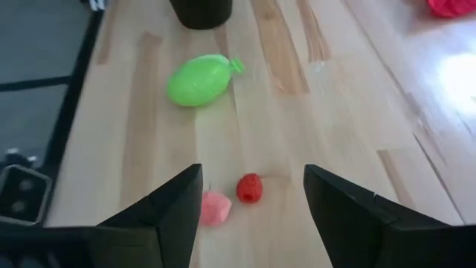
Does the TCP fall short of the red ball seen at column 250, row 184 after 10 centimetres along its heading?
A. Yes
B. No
B
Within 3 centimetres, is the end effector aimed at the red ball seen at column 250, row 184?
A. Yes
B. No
B
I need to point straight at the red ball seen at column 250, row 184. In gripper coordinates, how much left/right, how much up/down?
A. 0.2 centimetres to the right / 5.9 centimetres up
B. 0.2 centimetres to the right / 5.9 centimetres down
B
